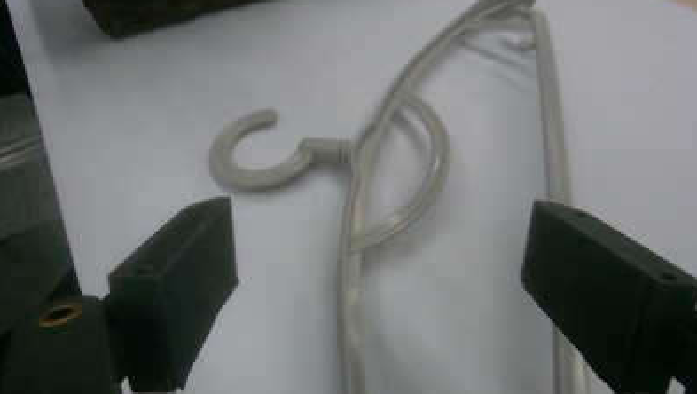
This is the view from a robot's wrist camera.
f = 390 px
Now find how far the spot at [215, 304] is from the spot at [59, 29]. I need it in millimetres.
about 332 mm
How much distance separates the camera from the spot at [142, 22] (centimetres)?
about 29.0 cm
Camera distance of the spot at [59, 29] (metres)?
about 0.299 m
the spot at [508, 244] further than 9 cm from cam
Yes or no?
yes
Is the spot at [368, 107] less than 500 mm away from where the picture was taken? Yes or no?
yes
